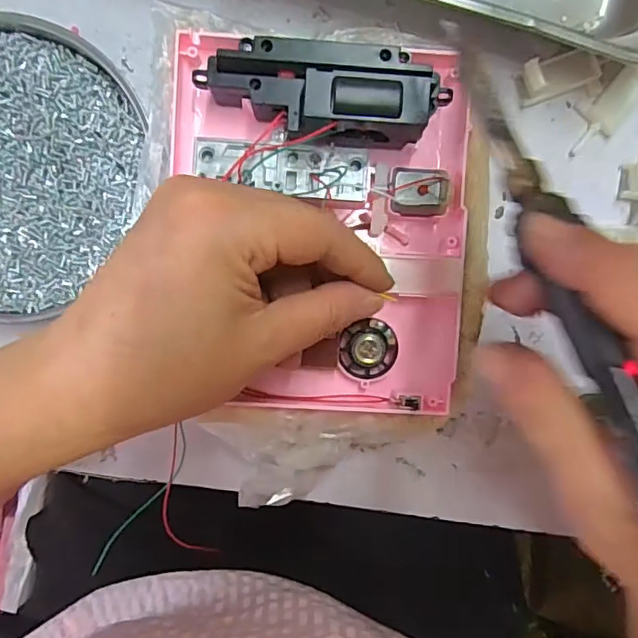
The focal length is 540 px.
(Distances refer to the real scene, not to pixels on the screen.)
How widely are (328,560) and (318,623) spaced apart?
7.38 inches

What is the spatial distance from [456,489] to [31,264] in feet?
0.803

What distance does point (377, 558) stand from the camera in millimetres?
428

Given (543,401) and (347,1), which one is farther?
(347,1)

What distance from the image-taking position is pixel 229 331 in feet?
0.587

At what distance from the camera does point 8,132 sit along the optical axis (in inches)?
10.45

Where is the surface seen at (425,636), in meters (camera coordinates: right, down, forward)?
(0.078, 0.232, 0.396)

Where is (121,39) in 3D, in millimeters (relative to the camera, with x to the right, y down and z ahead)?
(-98, -139, 273)

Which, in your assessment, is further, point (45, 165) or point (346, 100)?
point (45, 165)

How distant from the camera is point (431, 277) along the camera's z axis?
9.81 inches

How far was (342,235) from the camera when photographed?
0.646ft

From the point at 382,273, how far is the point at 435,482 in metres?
0.137

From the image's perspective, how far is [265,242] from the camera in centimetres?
17.7

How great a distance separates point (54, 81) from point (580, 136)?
0.263 meters

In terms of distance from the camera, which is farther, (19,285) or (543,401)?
(19,285)

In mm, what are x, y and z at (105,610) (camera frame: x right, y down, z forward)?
(-124, 169, 316)

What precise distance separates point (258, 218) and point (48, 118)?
0.154m

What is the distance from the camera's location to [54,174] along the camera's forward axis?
270 mm

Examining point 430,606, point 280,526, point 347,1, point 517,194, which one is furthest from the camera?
point 280,526

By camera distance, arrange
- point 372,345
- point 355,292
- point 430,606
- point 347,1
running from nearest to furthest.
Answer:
point 355,292, point 372,345, point 347,1, point 430,606

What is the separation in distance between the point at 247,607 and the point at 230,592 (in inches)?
0.78

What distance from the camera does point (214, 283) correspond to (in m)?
0.170

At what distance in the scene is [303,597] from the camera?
27.5 cm
